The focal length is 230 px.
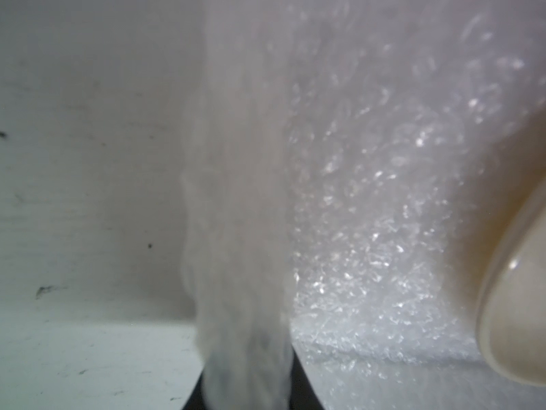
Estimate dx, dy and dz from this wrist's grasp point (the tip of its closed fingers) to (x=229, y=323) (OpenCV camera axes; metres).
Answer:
(-0.011, -0.001, 0.004)

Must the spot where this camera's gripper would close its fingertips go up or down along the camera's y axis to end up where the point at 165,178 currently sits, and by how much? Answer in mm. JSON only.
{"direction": "up", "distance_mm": 57}

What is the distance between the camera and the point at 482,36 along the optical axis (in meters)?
0.05

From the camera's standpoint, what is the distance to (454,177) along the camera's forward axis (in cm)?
6.7

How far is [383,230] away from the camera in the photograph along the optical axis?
76 millimetres

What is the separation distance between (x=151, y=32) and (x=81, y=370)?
12.8 cm

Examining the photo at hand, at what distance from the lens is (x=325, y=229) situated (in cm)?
7.7

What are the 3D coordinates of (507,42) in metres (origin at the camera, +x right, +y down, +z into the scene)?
(0.051, -0.034, 0.055)

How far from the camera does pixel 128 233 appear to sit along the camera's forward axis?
7.0 centimetres

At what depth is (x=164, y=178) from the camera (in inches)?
2.53

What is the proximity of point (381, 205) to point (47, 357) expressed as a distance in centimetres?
14.0

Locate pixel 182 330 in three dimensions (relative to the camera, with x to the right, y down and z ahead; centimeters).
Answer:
(-3.9, 4.9, 9.4)

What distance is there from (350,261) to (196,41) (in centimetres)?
7.8

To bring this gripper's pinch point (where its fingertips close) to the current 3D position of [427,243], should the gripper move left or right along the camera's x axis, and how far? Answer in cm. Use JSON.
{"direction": "right", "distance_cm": 5.8}

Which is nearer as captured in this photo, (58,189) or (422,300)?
(58,189)

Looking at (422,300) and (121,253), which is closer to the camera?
(121,253)

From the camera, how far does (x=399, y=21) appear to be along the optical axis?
5.1 centimetres

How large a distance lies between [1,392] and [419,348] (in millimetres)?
192

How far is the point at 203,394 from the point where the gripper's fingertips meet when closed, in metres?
0.04

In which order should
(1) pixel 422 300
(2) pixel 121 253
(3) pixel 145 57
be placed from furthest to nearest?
(1) pixel 422 300 → (2) pixel 121 253 → (3) pixel 145 57

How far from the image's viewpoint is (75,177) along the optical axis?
0.197 feet

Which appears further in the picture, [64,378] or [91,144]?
[64,378]

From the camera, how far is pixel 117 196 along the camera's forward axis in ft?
0.21

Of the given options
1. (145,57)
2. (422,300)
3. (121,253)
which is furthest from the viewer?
(422,300)

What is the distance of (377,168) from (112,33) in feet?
0.23

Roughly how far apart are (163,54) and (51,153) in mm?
39

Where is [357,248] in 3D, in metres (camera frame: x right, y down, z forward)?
(0.028, 0.014, 0.081)
